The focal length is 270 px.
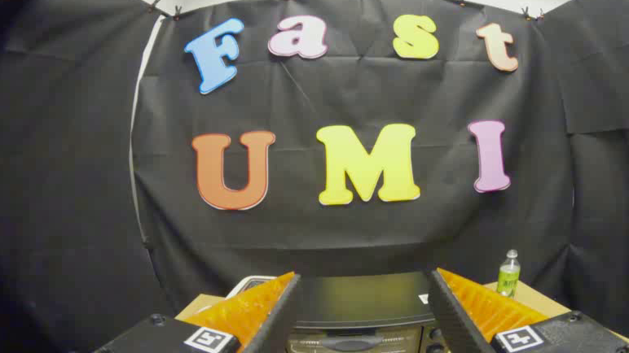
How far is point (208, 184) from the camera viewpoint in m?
0.837

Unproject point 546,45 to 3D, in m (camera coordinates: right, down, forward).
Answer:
(0.983, -0.697, 0.697)

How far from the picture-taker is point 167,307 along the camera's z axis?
2.684ft

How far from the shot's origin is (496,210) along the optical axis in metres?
0.751

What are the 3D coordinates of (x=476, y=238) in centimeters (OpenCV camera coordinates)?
(53.5, 24.8, 75.8)

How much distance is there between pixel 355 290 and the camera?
49.8cm

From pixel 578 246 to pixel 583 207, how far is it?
193 mm

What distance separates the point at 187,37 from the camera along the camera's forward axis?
0.882 meters

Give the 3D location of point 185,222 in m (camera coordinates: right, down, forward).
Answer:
(-0.448, 0.175, 0.825)

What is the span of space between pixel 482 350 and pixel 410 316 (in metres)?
0.387

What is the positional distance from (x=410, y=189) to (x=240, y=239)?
1.878ft

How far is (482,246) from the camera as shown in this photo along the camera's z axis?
0.754 metres

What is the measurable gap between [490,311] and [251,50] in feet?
3.374

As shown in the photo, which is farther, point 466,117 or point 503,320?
point 466,117

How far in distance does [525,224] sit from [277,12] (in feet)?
4.387

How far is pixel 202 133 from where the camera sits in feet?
2.817

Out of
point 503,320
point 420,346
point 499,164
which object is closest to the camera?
point 503,320

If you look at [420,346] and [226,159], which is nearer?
[420,346]

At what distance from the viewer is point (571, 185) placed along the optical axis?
689 millimetres

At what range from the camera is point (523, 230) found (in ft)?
2.404

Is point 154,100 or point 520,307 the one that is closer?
point 520,307

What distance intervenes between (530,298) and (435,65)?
946 mm

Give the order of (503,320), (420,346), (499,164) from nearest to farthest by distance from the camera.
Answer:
(503,320), (420,346), (499,164)
